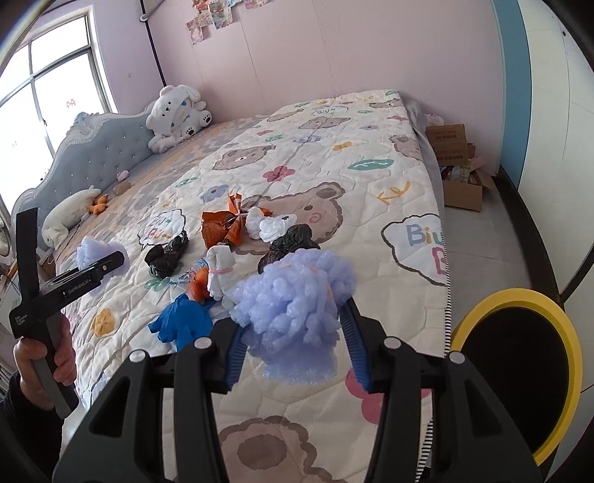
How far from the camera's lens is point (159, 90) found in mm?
1720

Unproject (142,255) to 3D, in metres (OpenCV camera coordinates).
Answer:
(-0.358, 0.033, 0.432)

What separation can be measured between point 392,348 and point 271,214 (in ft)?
1.208

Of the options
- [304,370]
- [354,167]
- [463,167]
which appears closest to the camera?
[304,370]

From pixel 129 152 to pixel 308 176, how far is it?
1.967 m

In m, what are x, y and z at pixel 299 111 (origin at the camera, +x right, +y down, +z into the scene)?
(0.006, -0.800, 1.247)

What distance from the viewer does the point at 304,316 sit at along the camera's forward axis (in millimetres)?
79

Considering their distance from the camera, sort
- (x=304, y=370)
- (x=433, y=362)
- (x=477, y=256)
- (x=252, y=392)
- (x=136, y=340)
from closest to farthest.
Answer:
(x=433, y=362)
(x=304, y=370)
(x=252, y=392)
(x=136, y=340)
(x=477, y=256)

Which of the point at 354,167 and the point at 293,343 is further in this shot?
the point at 354,167

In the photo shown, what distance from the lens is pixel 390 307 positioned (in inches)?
9.11

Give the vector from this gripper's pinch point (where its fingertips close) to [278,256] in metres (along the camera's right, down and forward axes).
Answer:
(-0.025, -0.019, 0.136)

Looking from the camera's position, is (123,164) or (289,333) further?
(123,164)

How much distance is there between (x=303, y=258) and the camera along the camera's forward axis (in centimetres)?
11.3

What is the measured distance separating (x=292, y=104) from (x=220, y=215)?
148.6 cm

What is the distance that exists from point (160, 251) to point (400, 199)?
428 millimetres

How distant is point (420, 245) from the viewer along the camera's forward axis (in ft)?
0.937

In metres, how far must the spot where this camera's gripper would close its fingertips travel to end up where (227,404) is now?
0.153

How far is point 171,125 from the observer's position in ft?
5.459

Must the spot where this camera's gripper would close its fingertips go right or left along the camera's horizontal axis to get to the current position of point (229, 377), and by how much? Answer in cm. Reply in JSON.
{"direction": "left", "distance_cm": 2.5}

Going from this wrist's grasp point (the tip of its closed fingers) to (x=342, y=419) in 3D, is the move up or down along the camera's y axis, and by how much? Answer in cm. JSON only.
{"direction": "down", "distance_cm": 12.3}

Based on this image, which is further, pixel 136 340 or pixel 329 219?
pixel 329 219

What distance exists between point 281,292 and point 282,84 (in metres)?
1.820

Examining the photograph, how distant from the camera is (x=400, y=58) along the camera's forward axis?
0.980 m

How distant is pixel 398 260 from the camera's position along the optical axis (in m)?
0.278

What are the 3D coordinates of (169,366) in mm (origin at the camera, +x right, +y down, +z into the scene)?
(-47, 45, 64)

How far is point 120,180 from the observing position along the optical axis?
54.14 inches

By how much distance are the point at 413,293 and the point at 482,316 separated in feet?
0.356
